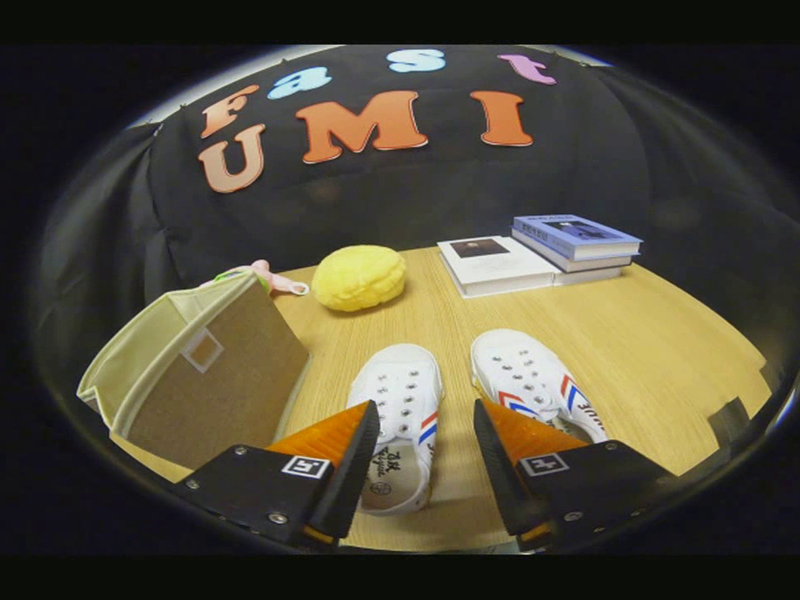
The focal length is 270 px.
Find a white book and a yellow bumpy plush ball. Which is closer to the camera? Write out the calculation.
White book: at (491, 265), depth ≈ 49.3 cm
Yellow bumpy plush ball: at (357, 280), depth ≈ 38.2 cm
Depths: 38.2 < 49.3
Closer to the camera: yellow bumpy plush ball
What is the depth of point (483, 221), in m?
0.774
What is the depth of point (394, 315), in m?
0.414
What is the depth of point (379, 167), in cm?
65.8
